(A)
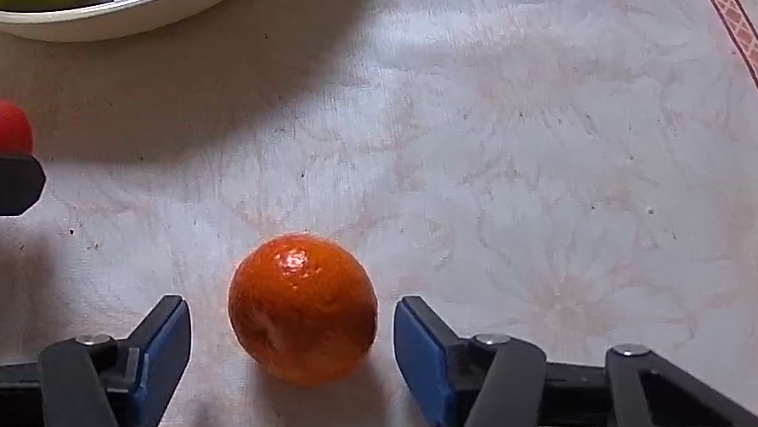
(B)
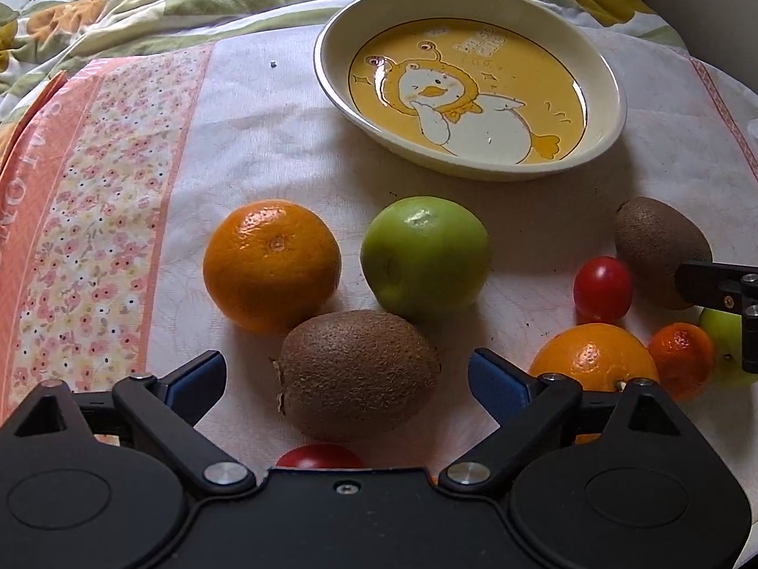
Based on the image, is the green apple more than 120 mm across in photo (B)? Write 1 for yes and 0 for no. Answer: 0
